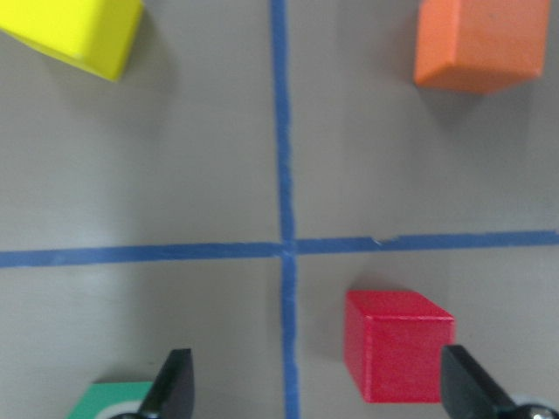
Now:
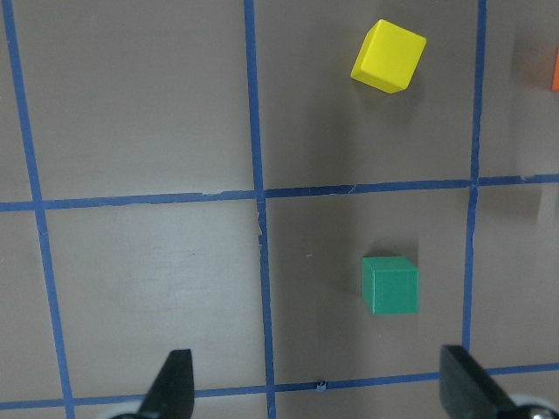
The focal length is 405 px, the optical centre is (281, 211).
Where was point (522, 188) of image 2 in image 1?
[379, 258]
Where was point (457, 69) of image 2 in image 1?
[237, 43]
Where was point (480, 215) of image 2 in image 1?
[305, 306]
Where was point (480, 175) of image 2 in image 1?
[299, 235]
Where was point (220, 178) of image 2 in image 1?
out of view
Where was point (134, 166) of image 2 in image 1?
out of view
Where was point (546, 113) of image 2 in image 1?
[410, 124]
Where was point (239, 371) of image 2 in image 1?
out of view
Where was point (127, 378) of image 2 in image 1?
out of view
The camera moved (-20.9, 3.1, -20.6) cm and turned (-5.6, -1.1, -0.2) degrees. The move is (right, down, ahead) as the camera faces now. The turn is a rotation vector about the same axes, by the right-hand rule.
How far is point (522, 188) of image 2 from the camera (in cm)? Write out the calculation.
In image 1: (379, 258)
Lens distortion: small
Without the rotation = (379, 258) rotated by (5.6, 1.1, 0.2) degrees = (387, 219)
Parallax in x = 387 - 522 = -135 px
Pixels from centre = 387 - 281 = 106 px
Depth = (focal length * move right - pixels from centre * move ahead) / parallax = (405 * (-20.9) - 106 * (-20.6)) / (-135) = (-8464.5 - (-2183.6)) / (-135) = -6280.9 / (-135) = 46.5 cm
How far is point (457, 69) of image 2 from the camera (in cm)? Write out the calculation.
In image 1: (237, 43)
Lens distortion: small
Without the rotation = (237, 43) rotated by (5.6, 1.1, 0.2) degrees = (244, -5)
Parallax in x = 244 - 457 = -213 px
Pixels from centre = 244 - 281 = -37 px
Depth = (focal length * move right - pixels from centre * move ahead) / parallax = (405 * (-20.9) - (-37) * (-20.6)) / (-213) = (-8464.5 - 762.2) / (-213) = -9226.7 / (-213) = 43.3 cm
